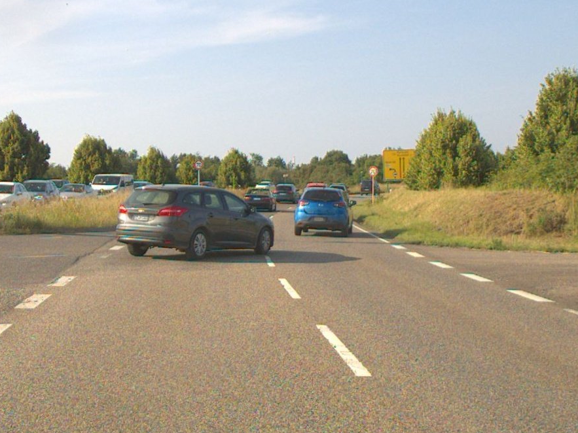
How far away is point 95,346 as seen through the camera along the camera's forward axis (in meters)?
10.0

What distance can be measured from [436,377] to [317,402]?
5.15ft

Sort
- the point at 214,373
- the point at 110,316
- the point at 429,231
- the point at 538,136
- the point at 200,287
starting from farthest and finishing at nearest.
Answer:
the point at 538,136
the point at 429,231
the point at 200,287
the point at 110,316
the point at 214,373

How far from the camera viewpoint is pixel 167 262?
828 inches

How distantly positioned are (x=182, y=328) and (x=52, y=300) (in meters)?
3.00

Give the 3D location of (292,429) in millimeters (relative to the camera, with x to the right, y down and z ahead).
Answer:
(22, 1295, 6797)

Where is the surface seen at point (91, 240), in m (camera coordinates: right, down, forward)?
(-5.39, 0.62, 28.59)

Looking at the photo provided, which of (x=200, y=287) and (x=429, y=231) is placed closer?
(x=200, y=287)

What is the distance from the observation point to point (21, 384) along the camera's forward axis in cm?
811

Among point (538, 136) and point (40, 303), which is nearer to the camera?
point (40, 303)

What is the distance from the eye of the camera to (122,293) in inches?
587

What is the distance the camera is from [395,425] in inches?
278

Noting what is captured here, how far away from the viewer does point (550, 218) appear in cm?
3323

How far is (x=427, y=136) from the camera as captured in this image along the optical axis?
79568 millimetres

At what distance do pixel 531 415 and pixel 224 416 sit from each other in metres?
2.17

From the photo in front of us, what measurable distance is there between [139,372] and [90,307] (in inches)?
187

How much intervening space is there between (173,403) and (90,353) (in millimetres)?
2368

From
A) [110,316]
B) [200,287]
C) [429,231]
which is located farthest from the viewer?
[429,231]

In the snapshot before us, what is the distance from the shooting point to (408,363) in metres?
9.54

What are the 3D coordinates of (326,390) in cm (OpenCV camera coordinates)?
(28, 127, 813)

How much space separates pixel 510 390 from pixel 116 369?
3.20 m

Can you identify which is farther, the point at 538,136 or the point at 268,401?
the point at 538,136

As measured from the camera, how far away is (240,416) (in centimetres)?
716
